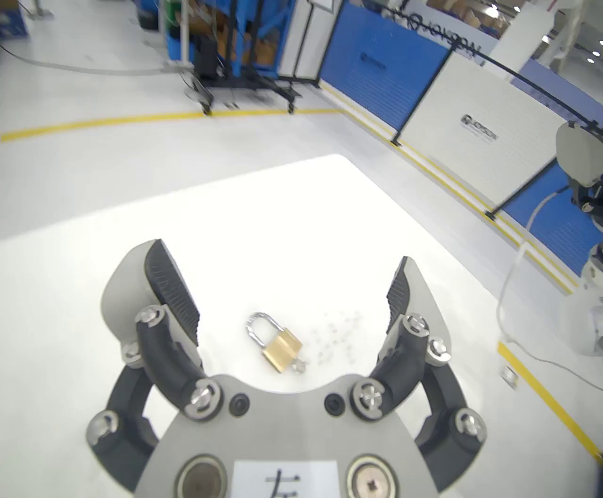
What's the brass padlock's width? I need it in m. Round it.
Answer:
0.04 m.
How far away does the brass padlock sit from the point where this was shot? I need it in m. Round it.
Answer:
0.29 m.
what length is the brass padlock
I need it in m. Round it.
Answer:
0.10 m.
